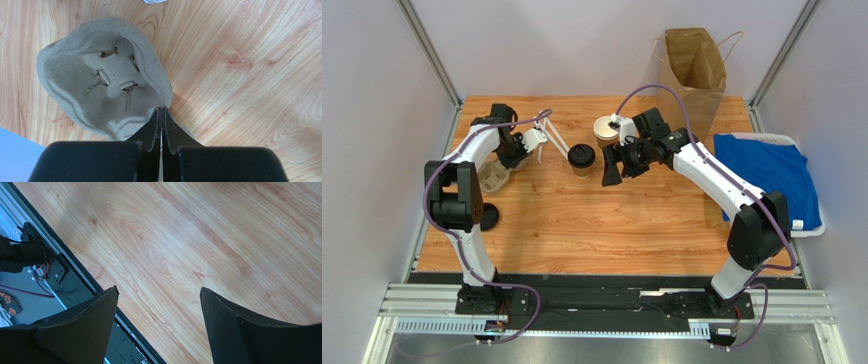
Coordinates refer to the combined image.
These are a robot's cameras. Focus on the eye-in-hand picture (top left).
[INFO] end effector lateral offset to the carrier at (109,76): left: 56 mm
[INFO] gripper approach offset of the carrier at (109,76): 41 mm
